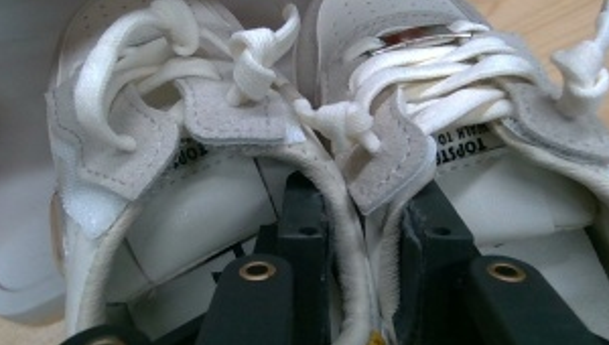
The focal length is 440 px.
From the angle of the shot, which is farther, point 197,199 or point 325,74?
point 325,74

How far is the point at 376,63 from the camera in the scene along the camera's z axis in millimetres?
105

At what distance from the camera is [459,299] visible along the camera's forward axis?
7.5 centimetres

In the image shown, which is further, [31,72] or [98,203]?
[31,72]

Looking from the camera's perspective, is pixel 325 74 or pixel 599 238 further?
pixel 325 74

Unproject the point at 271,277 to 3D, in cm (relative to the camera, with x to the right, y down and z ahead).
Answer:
(-0.5, 1.6, 6.9)

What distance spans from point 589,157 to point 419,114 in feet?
0.120

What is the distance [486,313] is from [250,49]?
0.218 ft

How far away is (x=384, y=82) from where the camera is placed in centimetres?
10.2

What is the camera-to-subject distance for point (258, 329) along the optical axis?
5.8cm

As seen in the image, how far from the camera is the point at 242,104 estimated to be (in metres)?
0.098

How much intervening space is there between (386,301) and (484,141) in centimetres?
4.5

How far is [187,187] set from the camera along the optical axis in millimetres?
99

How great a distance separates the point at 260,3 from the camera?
263 mm

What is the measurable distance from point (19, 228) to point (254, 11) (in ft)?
0.546

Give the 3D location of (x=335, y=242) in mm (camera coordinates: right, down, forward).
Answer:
(7, 15, 91)

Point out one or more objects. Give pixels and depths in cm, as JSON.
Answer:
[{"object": "sneakers", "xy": [329, 124], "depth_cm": 9.8}]

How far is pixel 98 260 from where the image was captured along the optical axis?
0.085m
